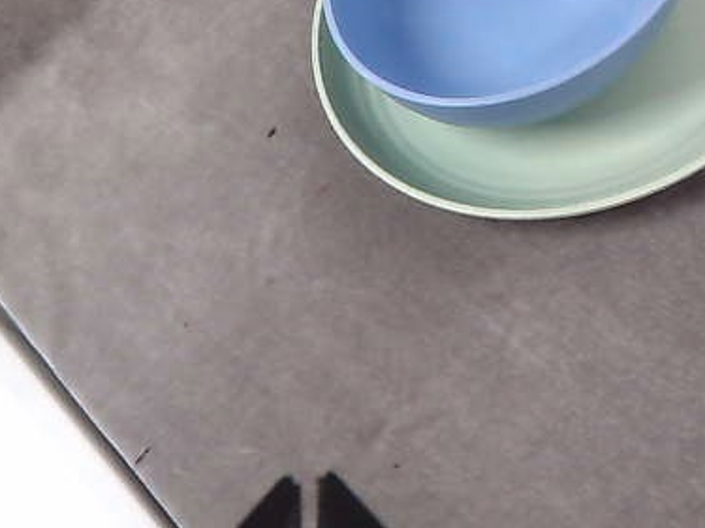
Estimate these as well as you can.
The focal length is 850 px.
Question: Need depth of the point at (x=256, y=331) from the camera. In inches, please.
Answer: 14.2 inches or so.

Question: Need depth of the plate at (x=704, y=77) from the camera. In inches, please.
Answer: 12.6 inches or so.

Question: Need depth of the point at (x=630, y=190) from the camera. In inches, please.
Answer: 12.0 inches or so.

Question: Need depth of the point at (x=696, y=100) from the camera. In inches, please.
Answer: 12.5 inches or so.

Question: Need depth of the point at (x=341, y=254) from the camera. In inches, please.
Answer: 14.2 inches or so.

Question: Need depth of the point at (x=559, y=170) from the camera. In inches, please.
Answer: 13.3 inches or so.

